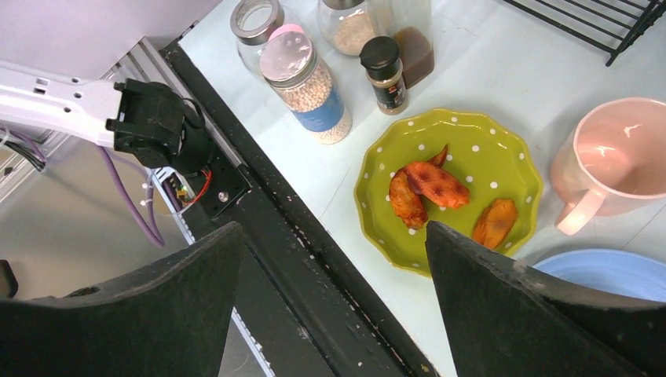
### To have a horizontal scan of the image reach the small black-capped spice jar at pixel [380, 51] before the pink cup at pixel [609, 164], should it begin at the left or right edge?
Left.

### As the camera sees it, on which side, left or right, is the pink cup at pixel [609, 164] free to be touched without a sideways swipe also catching the small black-capped spice jar at pixel [380, 51]?
Right.

### If y grows downward from the top of the photo, does the black frame rail at pixel [598, 20] have a smaller y than the pink cup at pixel [609, 164]?
Yes.

